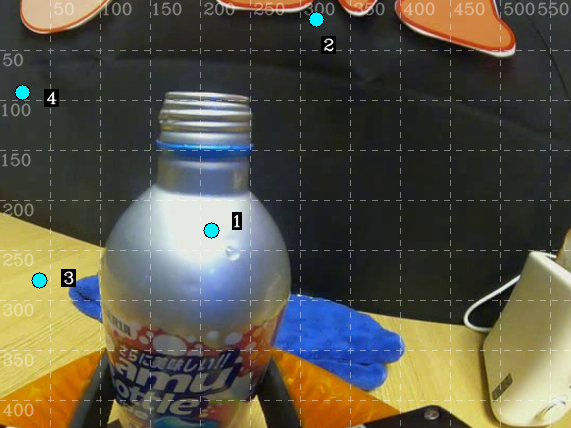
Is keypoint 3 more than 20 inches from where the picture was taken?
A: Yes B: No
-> B
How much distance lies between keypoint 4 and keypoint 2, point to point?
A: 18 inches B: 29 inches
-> A
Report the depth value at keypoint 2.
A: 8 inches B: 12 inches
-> B
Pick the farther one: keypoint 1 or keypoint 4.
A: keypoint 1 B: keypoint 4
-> B
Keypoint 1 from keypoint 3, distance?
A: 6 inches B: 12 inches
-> B
